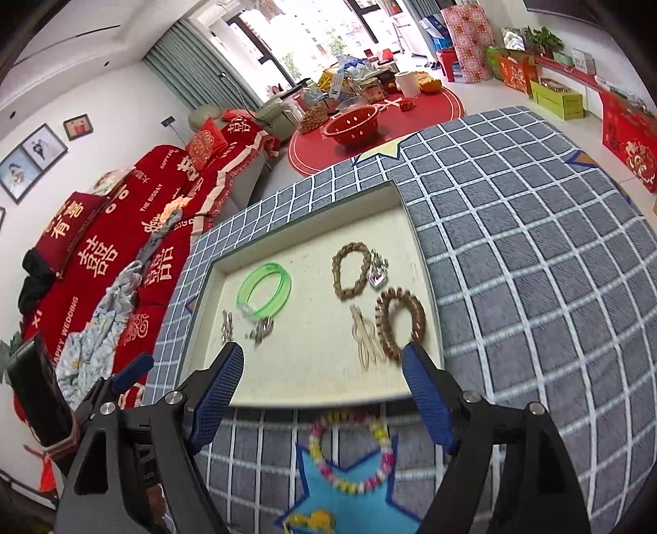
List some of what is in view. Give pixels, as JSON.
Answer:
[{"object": "colourful bead bracelet", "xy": [349, 456]}]

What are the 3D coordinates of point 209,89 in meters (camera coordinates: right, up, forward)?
(-1.425, 2.432, 2.295)

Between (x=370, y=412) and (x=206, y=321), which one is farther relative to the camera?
(x=206, y=321)

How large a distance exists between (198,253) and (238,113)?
2427 millimetres

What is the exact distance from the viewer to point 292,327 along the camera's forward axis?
25.0cm

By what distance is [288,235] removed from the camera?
12.42 inches

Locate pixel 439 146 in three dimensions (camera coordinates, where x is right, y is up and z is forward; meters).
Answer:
(0.167, 0.191, 0.292)

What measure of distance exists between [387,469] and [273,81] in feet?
15.899

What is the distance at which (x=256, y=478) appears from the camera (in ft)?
0.576

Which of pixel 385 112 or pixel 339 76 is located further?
pixel 339 76

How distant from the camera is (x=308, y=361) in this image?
0.720 feet

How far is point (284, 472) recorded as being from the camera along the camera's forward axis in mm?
170

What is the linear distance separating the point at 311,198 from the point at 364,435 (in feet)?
1.078

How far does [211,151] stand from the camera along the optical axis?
1.779 meters

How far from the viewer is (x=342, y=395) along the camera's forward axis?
187 mm

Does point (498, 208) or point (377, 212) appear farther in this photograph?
point (377, 212)

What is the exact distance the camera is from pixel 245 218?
47.4 centimetres

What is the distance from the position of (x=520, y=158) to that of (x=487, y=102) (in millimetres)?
1757
